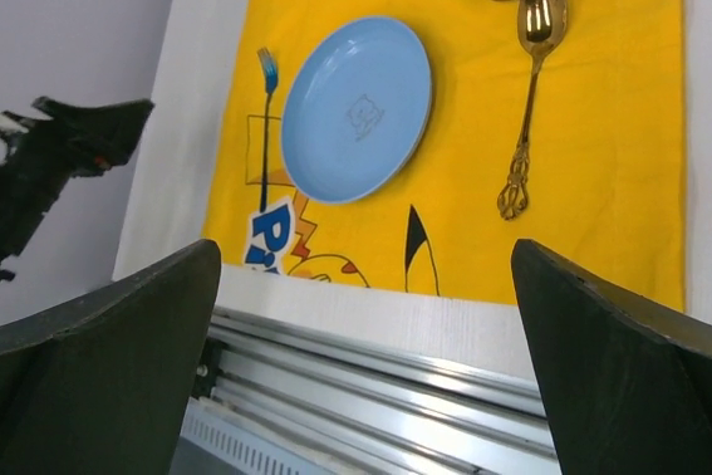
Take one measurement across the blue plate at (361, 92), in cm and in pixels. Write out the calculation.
Actual size ≈ 19.6 cm
Edge pixels: (313, 197), (400, 23)
Size in pixels = √((400 - 313)² + (197 - 23)²) = 195 px
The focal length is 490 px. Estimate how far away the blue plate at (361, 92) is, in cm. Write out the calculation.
Distance from the camera = focal length × actual size / size in pixels = 490 × 19.6 / 195 = 49.3 cm
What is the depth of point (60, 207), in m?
0.816
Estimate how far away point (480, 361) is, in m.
0.385
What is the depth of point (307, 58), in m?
0.558
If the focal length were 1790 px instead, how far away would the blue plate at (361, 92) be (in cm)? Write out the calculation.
Distance from the camera = focal length × actual size / size in pixels = 1790 × 19.6 / 195 = 179.9 cm
